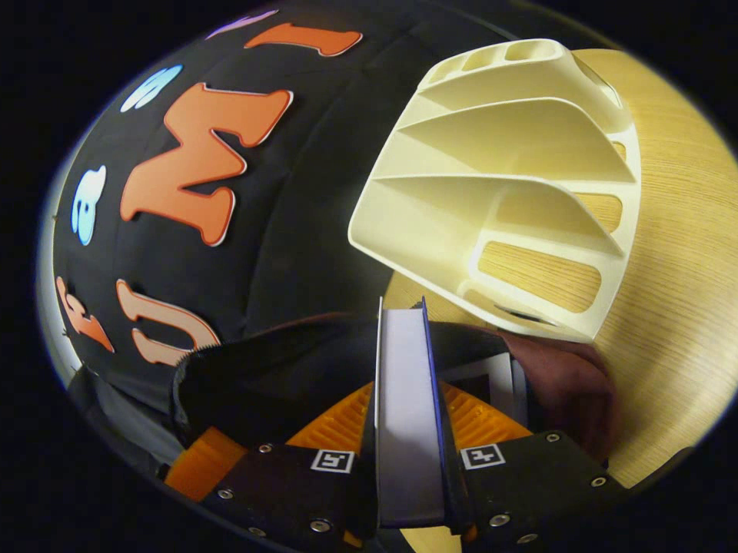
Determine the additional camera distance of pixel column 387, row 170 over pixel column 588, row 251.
4.2 inches
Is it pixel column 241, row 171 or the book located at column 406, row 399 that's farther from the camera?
pixel column 241, row 171
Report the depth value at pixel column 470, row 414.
3.7 inches
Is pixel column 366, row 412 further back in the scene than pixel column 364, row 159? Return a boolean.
false
